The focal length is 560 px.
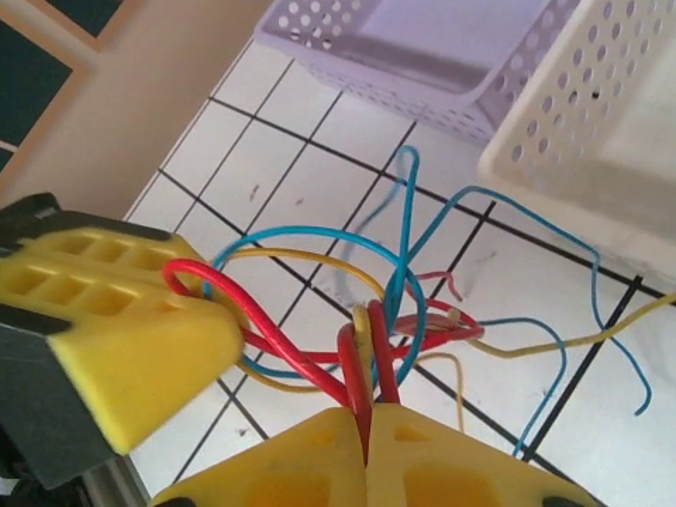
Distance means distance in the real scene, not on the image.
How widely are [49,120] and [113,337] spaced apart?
23.24 inches

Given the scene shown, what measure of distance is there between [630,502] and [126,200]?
63.1 cm

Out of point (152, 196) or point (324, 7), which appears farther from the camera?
point (152, 196)

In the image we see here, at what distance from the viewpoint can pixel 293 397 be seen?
0.382 meters

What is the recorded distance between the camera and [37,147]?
2.042ft

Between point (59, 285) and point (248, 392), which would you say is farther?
point (248, 392)

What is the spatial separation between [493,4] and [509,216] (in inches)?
7.36

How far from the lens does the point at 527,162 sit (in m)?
0.274

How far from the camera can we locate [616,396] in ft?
0.863

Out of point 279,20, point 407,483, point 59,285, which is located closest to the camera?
point 407,483

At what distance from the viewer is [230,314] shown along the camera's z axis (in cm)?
13.5

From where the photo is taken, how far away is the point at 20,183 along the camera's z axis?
625mm

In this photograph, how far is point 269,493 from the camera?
72 mm

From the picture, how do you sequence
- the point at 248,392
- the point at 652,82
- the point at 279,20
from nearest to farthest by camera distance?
the point at 652,82 < the point at 248,392 < the point at 279,20

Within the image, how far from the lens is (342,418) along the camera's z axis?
86 millimetres

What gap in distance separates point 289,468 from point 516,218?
290mm

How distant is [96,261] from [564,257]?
0.810ft

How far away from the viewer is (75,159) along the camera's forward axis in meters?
0.650

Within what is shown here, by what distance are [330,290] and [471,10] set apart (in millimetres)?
247

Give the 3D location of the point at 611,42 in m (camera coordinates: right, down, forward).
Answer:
(0.148, -0.114, 0.291)

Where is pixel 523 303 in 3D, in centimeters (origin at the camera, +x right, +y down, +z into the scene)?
(10.4, 2.8, 31.1)

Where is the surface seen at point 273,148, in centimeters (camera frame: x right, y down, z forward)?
(-5.9, -9.8, 51.7)
